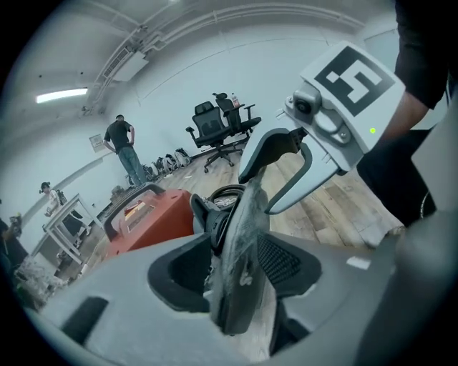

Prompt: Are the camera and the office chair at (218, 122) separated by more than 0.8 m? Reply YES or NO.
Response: YES

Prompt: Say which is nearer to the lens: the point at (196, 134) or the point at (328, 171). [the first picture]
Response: point at (328, 171)

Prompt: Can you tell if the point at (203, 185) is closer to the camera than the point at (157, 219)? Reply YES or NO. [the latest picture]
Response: NO

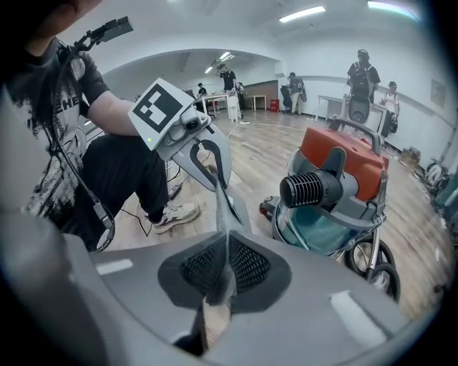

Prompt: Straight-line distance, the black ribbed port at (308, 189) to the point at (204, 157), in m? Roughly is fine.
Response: 1.1

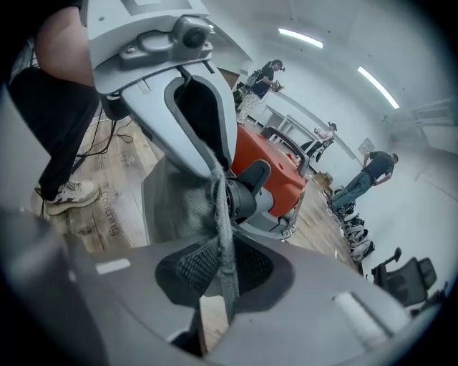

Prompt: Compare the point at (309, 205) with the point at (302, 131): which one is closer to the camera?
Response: point at (309, 205)

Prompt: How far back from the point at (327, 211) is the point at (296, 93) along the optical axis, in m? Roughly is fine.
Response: 1.4

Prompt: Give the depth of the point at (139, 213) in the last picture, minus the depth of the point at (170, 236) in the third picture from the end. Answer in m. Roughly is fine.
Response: 0.2

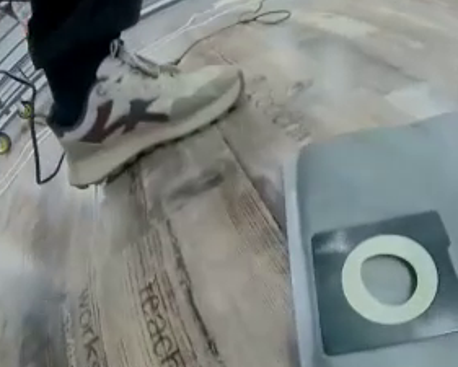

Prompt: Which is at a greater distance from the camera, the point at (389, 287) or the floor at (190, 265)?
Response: floor at (190, 265)

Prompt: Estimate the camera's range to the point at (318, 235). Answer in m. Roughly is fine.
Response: 0.2

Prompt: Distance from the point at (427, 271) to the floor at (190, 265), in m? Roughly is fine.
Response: 0.2

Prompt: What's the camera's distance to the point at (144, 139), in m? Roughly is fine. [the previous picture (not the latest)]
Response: 0.6

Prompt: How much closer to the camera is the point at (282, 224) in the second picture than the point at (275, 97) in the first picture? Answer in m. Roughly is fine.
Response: 1.6

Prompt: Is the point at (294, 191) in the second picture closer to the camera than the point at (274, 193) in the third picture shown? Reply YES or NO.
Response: YES

